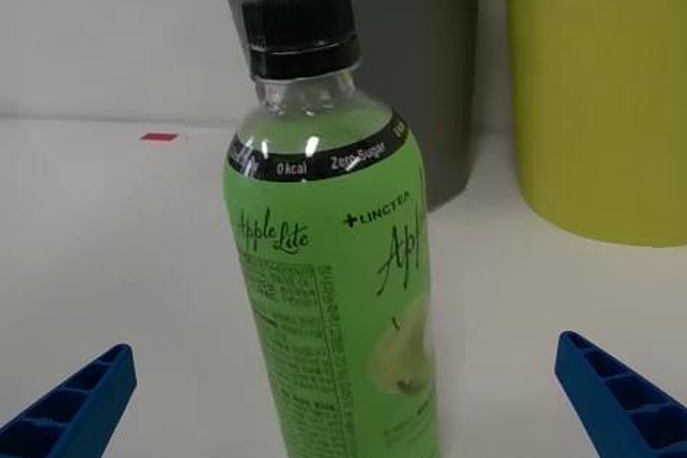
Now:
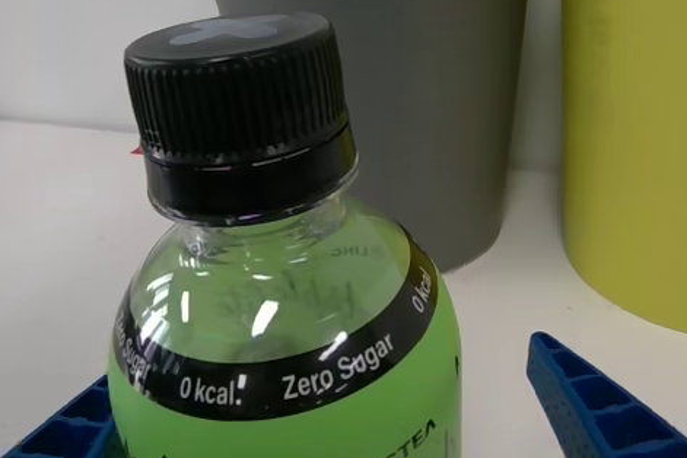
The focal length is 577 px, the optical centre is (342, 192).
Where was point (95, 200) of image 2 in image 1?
[111, 179]
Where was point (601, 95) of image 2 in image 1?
[537, 58]
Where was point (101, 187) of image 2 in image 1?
[114, 169]
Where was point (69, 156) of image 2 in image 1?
[78, 146]
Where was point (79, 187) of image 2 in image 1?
[94, 170]
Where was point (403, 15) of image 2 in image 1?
[380, 0]
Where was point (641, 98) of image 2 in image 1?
[565, 57]
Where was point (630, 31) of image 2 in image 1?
[554, 5]
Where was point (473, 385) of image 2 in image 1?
[449, 290]
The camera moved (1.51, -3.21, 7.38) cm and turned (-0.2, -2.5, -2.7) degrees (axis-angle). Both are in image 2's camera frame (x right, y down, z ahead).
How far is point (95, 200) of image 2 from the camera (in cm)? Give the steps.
Match in image 1: (111, 179)
Lens distortion: small
With the camera's turn undone = (111, 179) rotated by (0.2, 2.5, 2.7) degrees = (141, 167)
Shift in x = 141 - 95 = 46 px
Pixels from centre = 141 - 342 = -201 px
Depth = (focal length × move right - pixels from centre × move ahead) / shift = (577 × 1.51 - (-201) × 7.38) / 46 = (871.27 - (-1483.38)) / 46 = 2354.65 / 46 = 51.2 cm
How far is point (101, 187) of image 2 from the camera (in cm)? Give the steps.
Match in image 1: (114, 169)
Lens distortion: small
With the camera's turn undone = (114, 169) rotated by (0.2, 2.5, 2.7) degrees = (144, 157)
Shift in x = 144 - 101 = 43 px
Pixels from centre = 144 - 342 = -198 px
Depth = (focal length × move right - pixels from centre × move ahead) / shift = (577 × 1.51 - (-198) × 7.38) / 43 = (871.27 - (-1461.24)) / 43 = 2332.51 / 43 = 54.2 cm
